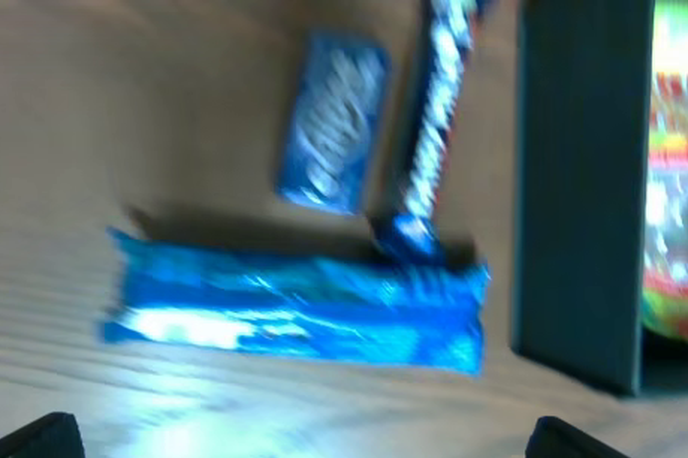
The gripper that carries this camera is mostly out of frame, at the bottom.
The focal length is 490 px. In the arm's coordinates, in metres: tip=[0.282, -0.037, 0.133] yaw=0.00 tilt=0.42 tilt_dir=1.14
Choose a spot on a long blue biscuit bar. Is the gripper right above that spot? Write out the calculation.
Long blue biscuit bar: pixel (311, 307)
Spot straight below the gripper: (248, 329)
Offset right in the image ≈ 0.027 m
Offset up in the image ≈ 0.009 m
Image right, in the arm's axes = (cos(yaw), sin(yaw)) = (cos(0.00), sin(0.00)) = (1.000, 0.000)
Image up, in the arm's axes = (-sin(yaw), cos(yaw)) = (0.000, 1.000)
Move = offset right * image right + offset up * image up = 0.027 * (1.000, 0.000) + 0.009 * (0.000, 1.000) = (0.027, 0.009) m
Target = tip + move = (0.282, -0.037) + (0.027, 0.009) = (0.309, -0.028) m
Length of the move = sqrt(0.027^2 + 0.009^2) = 0.028 m
Lined up (within 0.02 m)? 0.028 >= 0.02, so no
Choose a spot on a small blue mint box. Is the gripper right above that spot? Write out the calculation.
Small blue mint box: pixel (337, 111)
Spot straight below the gripper: (248, 329)
Offset right in the image ≈ 0.041 m
Offset up in the image ≈ 0.095 m
Image right, in the arm's axes = (cos(yaw), sin(yaw)) = (cos(0.00), sin(0.00)) = (1.000, 0.000)
Image up, in the arm's axes = (-sin(yaw), cos(yaw)) = (0.000, 1.000)
Move = offset right * image right + offset up * image up = 0.041 * (1.000, 0.000) + 0.095 * (0.000, 1.000) = (0.041, 0.095) m
Target = tip + move = (0.282, -0.037) + (0.041, 0.095) = (0.323, 0.058) m
Length of the move = sqrt(0.041^2 + 0.095^2) = 0.103 m
Lined up (within 0.02 m)? 0.103 >= 0.02, so no
